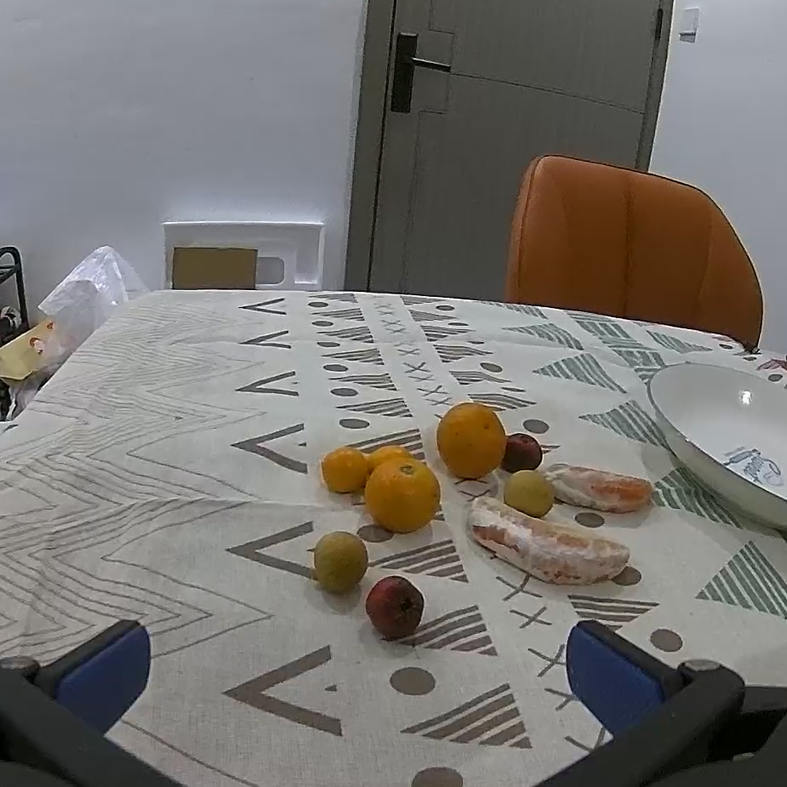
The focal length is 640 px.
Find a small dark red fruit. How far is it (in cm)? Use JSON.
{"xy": [393, 604], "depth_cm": 25.7}
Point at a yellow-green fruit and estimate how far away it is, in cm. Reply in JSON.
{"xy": [341, 558], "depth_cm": 27.7}
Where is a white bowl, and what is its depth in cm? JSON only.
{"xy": [757, 442], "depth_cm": 43.5}
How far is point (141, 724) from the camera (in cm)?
21.0
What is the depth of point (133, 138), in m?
1.511
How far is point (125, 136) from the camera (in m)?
1.504
